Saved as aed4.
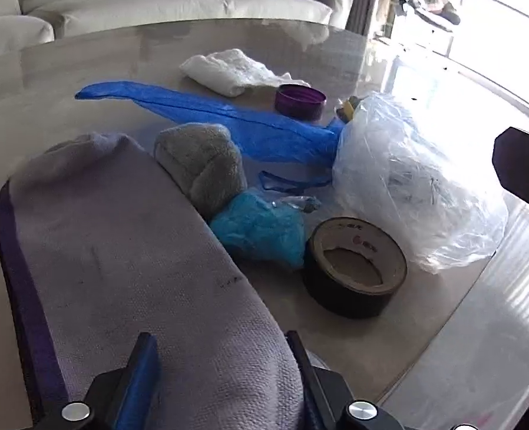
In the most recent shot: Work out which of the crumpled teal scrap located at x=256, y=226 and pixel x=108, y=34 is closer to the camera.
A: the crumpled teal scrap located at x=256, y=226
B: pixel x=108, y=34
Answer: A
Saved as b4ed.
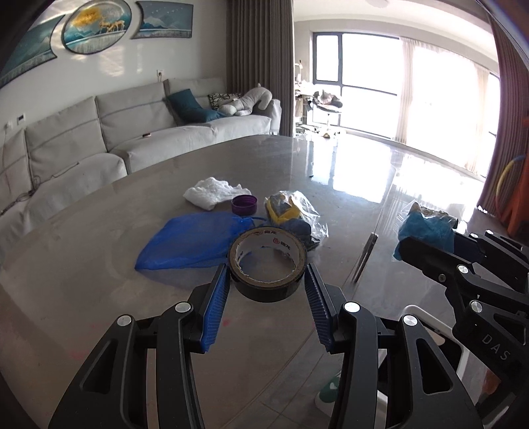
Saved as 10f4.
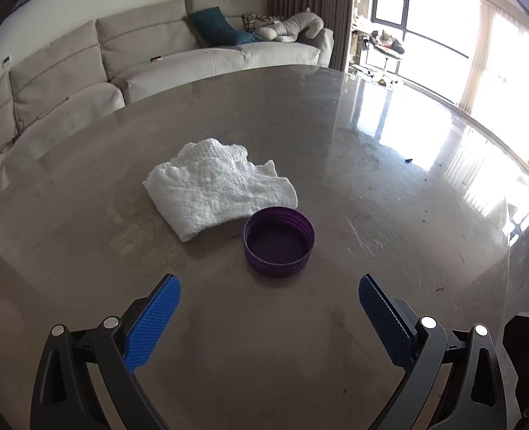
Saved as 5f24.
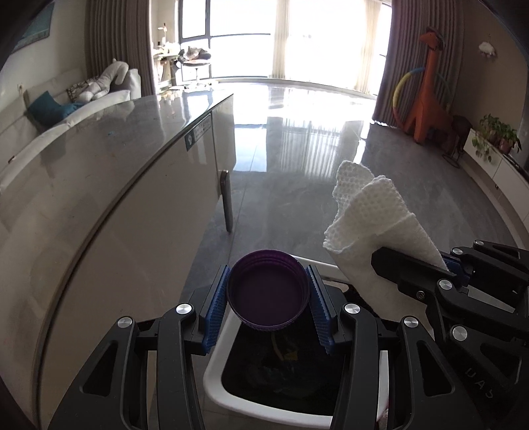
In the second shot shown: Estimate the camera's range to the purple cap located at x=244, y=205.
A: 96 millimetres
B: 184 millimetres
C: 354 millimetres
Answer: C
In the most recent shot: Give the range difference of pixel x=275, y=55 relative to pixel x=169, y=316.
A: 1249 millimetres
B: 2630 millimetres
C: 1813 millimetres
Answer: B
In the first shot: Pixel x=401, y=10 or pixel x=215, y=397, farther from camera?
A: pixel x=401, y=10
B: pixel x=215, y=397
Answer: A
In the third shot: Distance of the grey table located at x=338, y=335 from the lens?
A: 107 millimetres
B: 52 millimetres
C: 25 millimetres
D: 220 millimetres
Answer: A
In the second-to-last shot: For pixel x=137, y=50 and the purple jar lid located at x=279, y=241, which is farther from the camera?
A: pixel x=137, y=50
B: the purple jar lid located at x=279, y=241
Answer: A
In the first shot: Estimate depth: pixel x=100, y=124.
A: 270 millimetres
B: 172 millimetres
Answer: A
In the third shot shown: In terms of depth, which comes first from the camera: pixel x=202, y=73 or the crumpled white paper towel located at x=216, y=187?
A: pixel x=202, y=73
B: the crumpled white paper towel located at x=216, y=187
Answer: B
